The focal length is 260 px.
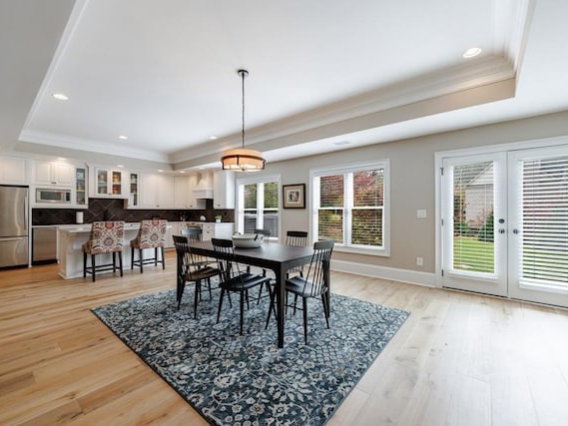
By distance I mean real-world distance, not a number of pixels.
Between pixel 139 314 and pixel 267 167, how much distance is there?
165 inches

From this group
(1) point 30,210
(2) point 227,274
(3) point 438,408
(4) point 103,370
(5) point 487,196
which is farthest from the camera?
(1) point 30,210

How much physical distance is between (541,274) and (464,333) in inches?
65.1

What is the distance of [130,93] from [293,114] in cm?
232

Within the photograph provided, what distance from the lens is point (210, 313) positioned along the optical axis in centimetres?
303

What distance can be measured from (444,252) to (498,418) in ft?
9.07

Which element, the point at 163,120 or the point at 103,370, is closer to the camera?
the point at 103,370

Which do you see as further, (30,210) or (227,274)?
(30,210)

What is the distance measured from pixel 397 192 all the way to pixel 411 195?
0.74 feet

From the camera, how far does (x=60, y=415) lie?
1.54 m

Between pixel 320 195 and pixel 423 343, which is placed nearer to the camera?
pixel 423 343

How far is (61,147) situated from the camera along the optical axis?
5569 mm

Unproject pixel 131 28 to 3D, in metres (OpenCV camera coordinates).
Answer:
(-1.30, -1.58, 2.26)

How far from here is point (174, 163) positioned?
734cm

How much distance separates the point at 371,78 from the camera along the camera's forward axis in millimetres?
3089

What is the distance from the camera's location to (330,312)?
3.02 m

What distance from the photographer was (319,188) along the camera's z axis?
18.0 feet

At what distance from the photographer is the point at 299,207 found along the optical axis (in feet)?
18.7

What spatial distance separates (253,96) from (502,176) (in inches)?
137

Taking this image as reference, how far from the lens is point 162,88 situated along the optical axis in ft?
11.1

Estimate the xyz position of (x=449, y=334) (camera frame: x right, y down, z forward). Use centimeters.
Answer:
(158, 116, 250)

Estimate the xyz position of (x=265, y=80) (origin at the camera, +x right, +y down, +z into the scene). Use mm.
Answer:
(-227, -1588, 3147)

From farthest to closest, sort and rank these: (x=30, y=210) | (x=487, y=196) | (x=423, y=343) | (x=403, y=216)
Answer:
(x=30, y=210), (x=403, y=216), (x=487, y=196), (x=423, y=343)
